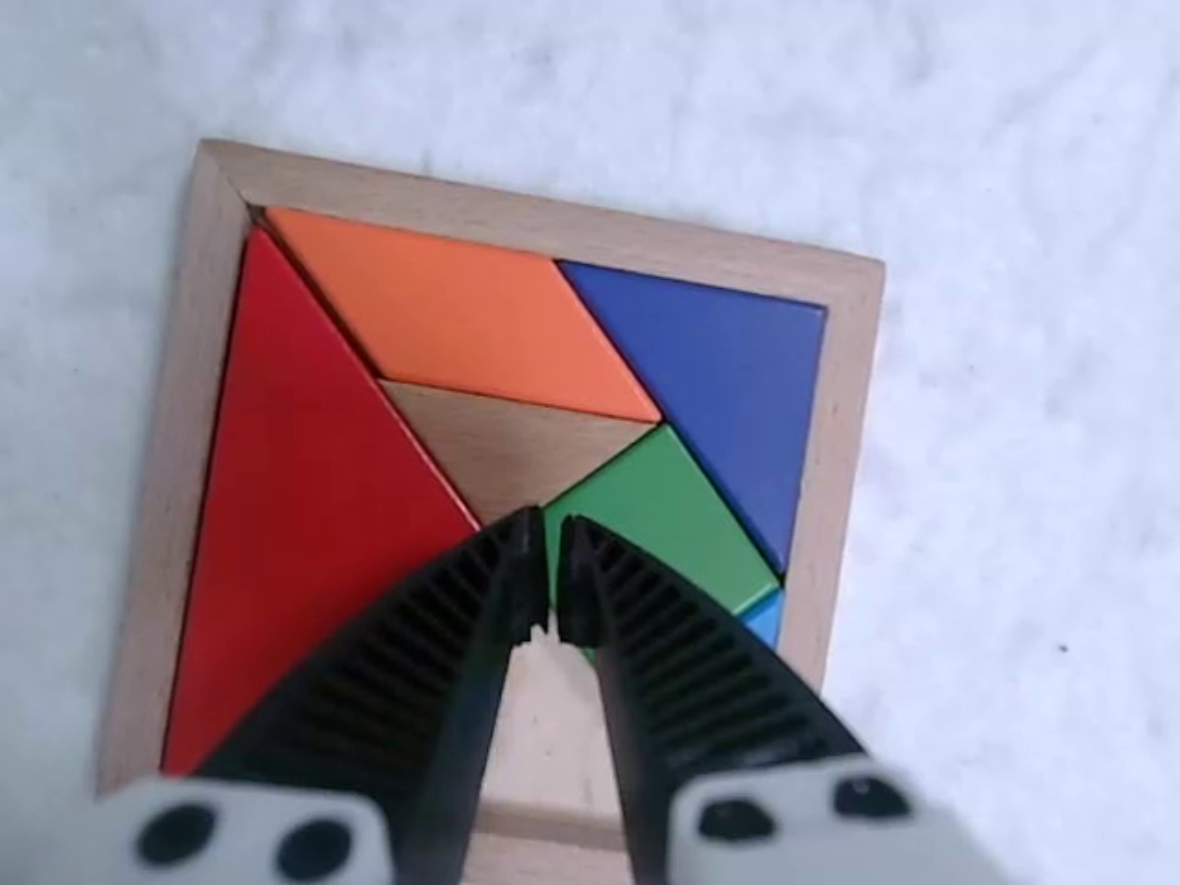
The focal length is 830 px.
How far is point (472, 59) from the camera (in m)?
0.151
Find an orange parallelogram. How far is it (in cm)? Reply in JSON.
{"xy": [452, 314], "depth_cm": 14.3}
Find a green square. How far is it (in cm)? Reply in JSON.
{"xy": [664, 526], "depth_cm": 14.3}
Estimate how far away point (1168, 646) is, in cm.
15.2
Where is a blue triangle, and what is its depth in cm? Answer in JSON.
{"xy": [729, 378], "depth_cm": 14.4}
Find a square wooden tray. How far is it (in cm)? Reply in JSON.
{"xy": [839, 463], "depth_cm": 14.4}
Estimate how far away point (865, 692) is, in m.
0.151
